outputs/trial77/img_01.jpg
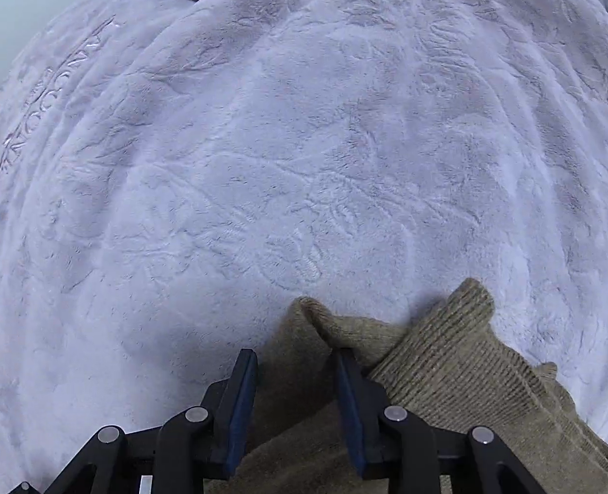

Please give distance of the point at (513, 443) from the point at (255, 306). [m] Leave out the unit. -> 0.15
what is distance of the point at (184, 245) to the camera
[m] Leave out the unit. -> 0.13
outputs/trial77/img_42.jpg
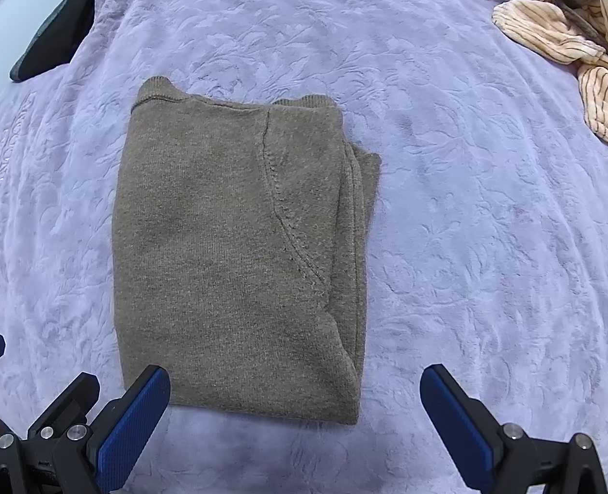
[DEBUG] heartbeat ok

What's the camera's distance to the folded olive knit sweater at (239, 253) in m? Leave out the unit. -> 0.24
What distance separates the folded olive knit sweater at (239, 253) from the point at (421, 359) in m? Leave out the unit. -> 0.18
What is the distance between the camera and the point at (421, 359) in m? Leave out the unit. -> 0.22
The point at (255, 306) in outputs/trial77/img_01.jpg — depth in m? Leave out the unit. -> 0.13
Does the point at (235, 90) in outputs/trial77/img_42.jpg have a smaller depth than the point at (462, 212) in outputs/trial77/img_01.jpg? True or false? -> false
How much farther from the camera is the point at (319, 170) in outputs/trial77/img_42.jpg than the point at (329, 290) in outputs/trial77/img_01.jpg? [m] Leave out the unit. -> 0.13
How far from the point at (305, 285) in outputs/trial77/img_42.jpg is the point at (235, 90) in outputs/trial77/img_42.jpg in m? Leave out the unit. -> 0.22
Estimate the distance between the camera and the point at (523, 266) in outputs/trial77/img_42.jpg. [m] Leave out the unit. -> 0.23
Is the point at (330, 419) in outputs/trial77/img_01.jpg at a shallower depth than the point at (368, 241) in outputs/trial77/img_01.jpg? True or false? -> true
